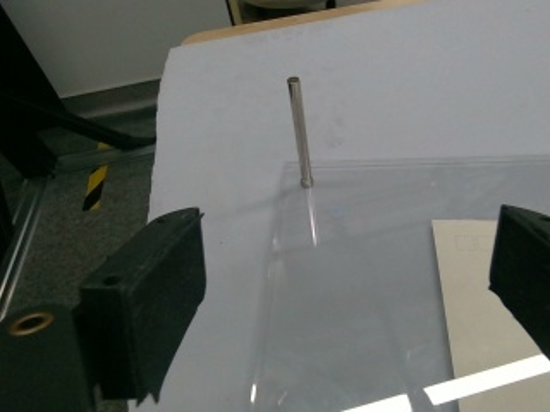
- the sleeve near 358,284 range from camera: 18 cm
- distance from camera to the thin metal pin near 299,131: 19 cm
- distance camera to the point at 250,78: 31 cm
